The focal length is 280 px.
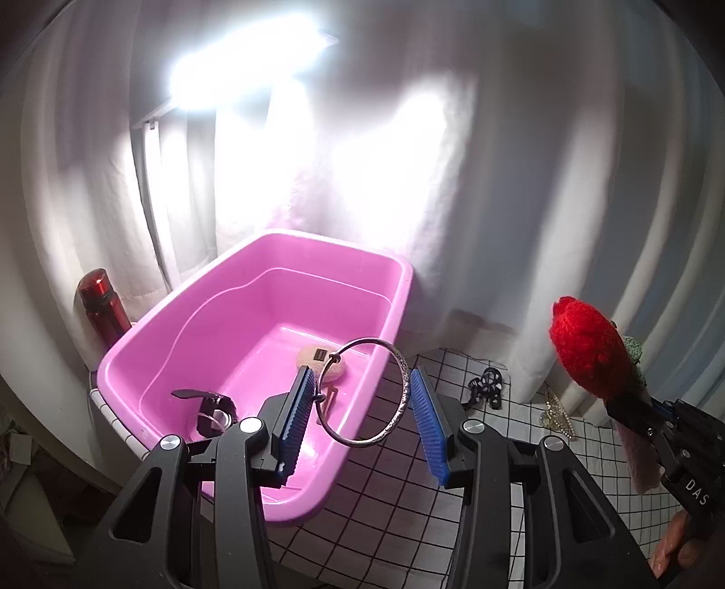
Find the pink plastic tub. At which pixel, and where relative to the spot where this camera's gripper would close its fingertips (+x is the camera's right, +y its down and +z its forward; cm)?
[190, 344], offset (-21.8, 1.8, 17.1)

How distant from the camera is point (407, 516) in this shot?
266 mm

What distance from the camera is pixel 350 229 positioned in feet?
1.545

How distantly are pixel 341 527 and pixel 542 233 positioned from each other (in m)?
0.480

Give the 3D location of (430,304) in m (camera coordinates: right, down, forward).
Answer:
(0.103, 0.002, 0.412)

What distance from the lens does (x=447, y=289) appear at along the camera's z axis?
1.305ft

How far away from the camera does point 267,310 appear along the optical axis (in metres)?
0.466

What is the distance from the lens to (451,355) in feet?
1.638

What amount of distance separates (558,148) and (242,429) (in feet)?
1.399

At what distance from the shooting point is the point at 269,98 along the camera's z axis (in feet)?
1.102

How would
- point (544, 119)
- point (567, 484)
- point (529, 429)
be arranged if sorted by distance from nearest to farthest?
1. point (567, 484)
2. point (544, 119)
3. point (529, 429)

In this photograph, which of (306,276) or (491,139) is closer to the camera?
(491,139)

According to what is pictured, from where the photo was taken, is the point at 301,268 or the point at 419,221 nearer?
the point at 419,221

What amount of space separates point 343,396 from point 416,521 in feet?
0.711

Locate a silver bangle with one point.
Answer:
(364, 393)

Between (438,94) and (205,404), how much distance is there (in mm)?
466

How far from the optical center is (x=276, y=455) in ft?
0.223

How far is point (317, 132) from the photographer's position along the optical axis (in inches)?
13.57

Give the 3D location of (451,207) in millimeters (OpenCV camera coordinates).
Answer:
(109, -118, 313)
